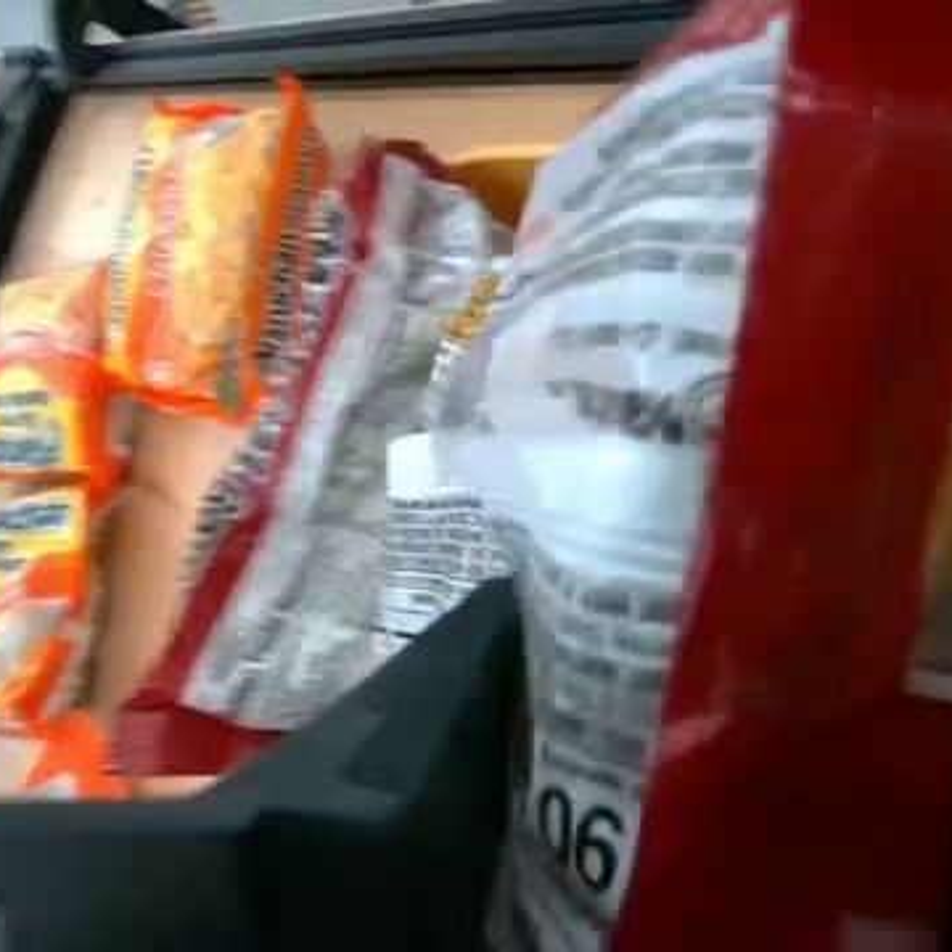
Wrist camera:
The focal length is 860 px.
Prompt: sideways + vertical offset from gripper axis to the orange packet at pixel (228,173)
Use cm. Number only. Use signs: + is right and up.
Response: -14, 5

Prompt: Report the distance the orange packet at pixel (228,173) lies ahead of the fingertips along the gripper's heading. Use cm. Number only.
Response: 26

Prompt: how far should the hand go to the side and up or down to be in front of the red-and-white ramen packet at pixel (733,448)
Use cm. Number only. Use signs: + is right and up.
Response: 0, 4

